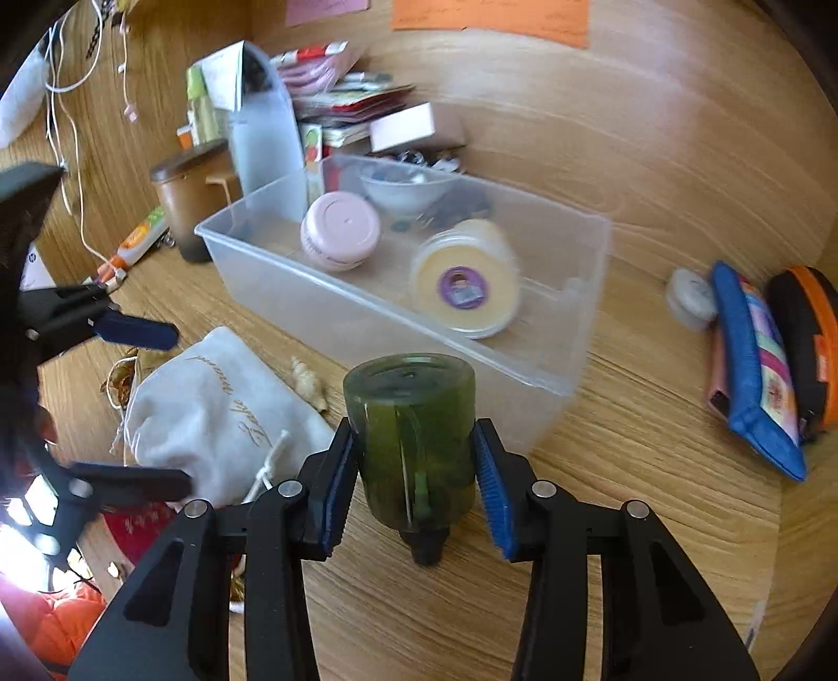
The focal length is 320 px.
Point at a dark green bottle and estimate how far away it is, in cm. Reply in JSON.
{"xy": [408, 405], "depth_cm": 8.6}
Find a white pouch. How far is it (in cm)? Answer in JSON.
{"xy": [210, 415], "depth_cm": 12.1}
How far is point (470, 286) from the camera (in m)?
0.180
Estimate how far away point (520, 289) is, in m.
0.172
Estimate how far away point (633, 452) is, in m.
0.158
